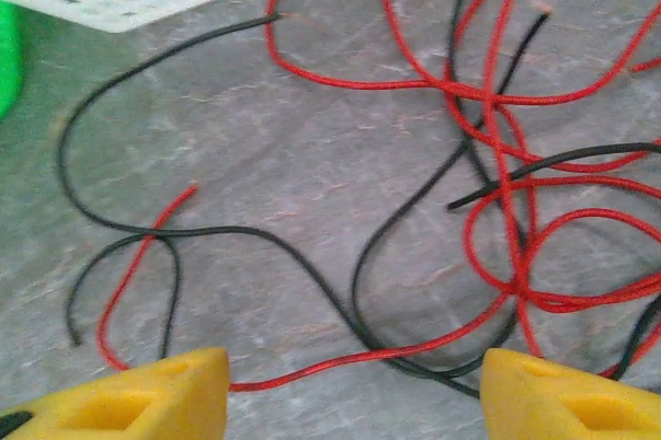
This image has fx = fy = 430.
**Are the fingertips left or right of the green basket located at (8, 94) from this viewpoint?**
right

**What's the vertical direction in the image for the gripper to retreat from the green basket located at (8, 94)?**
down

